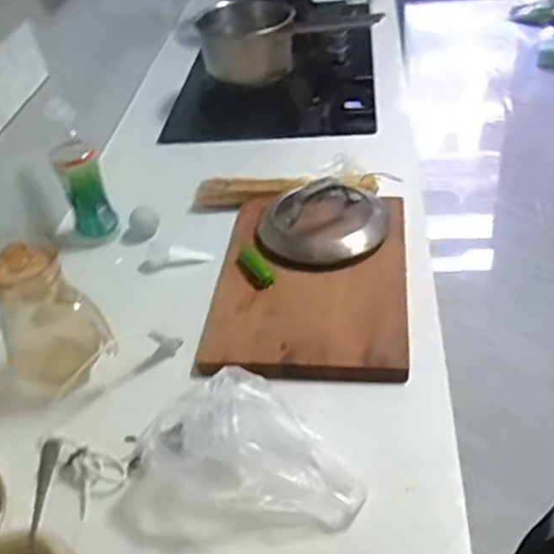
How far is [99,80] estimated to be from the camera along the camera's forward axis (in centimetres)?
162.3

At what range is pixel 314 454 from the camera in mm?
655

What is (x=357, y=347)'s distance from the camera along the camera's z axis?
0.785 metres

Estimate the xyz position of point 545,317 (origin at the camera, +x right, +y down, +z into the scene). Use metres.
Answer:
(0.872, 0.131, 2.067)

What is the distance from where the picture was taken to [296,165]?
1.267 metres

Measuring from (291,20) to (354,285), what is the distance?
657 millimetres

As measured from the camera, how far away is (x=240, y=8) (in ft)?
4.234

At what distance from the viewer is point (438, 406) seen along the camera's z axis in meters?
0.716

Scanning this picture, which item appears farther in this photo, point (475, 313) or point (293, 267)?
point (475, 313)

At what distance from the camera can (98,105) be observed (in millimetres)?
1620

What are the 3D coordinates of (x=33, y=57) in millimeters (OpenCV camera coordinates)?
(-376, -339, 990)

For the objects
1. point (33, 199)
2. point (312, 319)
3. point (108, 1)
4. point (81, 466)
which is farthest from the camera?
point (108, 1)

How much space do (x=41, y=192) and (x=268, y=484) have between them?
2.064 feet

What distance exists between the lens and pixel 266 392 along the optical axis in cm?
65.2

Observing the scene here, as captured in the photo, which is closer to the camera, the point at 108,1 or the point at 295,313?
the point at 295,313

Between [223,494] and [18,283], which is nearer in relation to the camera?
[223,494]

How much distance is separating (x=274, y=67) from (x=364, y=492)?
903 mm

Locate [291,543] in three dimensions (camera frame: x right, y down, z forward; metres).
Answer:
(0.014, 0.258, 0.613)

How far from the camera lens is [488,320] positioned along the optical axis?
75.62 inches

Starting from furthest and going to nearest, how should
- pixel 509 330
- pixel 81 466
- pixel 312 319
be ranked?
pixel 509 330 > pixel 312 319 > pixel 81 466

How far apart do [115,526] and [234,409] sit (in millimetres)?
170

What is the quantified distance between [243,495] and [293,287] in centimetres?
30.8

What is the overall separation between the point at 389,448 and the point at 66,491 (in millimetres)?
350
